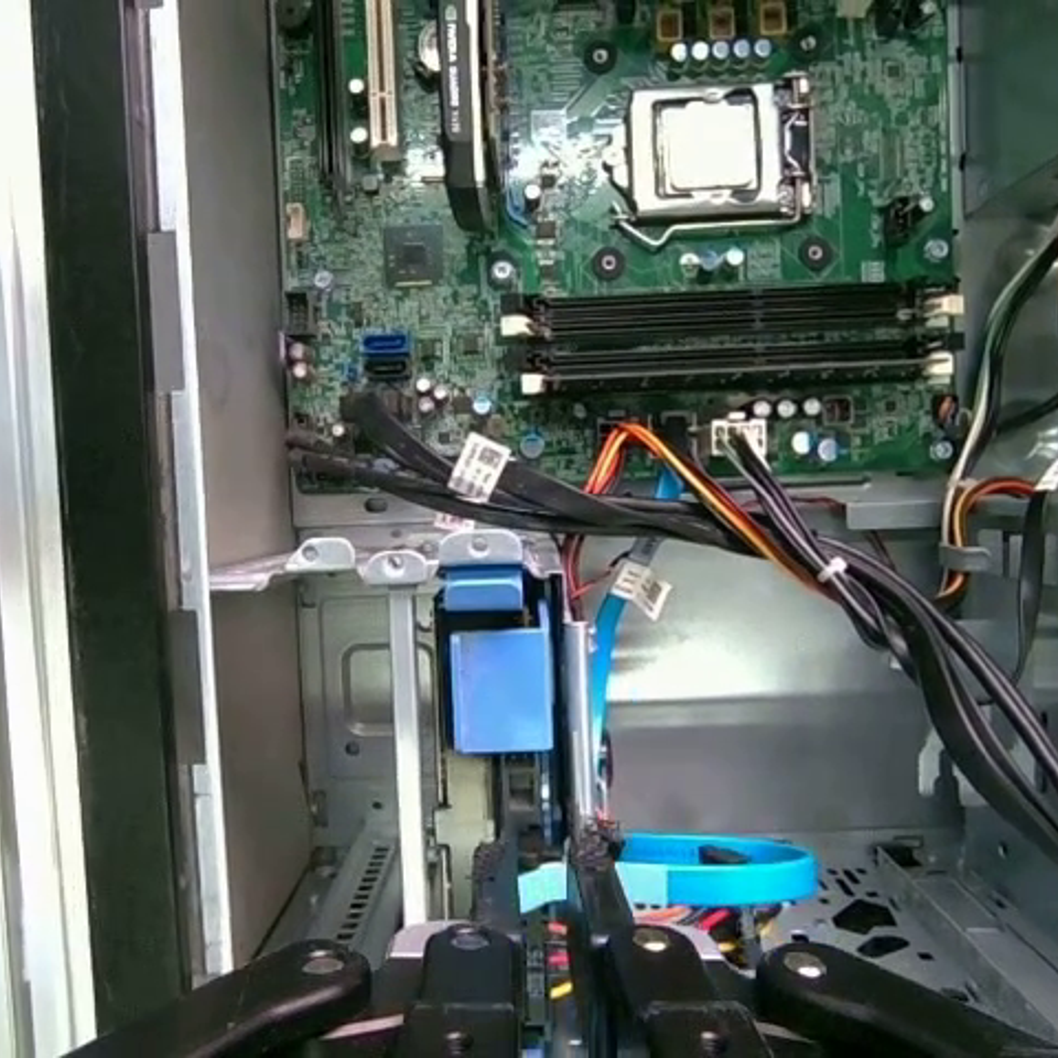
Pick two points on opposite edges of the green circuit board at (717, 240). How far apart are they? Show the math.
Actual size: about 24.1 cm
Endpoints: (287, 240), (951, 240)
Size in the image = 951 - 287 = 664 px
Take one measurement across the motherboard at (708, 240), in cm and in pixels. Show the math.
Actual size: about 24.3 cm
Endpoints: (285, 240), (953, 240)
Size in the image = 953 - 285 = 668 px
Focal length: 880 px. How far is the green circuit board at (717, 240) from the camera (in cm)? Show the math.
Depth = focal length * actual size / size in the image = 880 * 24.1 / 664 = 31.9 cm
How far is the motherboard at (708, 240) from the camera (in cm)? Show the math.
Depth = focal length * actual size / size in the image = 880 * 24.3 / 668 = 32.0 cm
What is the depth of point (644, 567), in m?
0.288
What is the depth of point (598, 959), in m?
0.112
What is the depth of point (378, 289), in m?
0.321
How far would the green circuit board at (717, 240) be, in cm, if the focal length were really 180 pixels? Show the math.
Depth = focal length * actual size / size in the image = 180 * 24.1 / 664 = 6.5 cm
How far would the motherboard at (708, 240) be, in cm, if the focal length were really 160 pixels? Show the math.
Depth = focal length * actual size / size in the image = 160 * 24.3 / 668 = 5.8 cm
